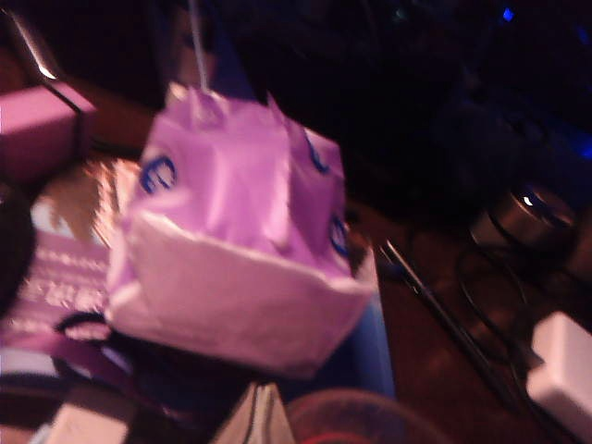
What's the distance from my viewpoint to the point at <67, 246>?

21.1 centimetres

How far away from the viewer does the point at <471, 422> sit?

25.2 centimetres

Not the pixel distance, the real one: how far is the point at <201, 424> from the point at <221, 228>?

9.0 centimetres

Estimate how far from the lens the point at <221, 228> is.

14.9 centimetres

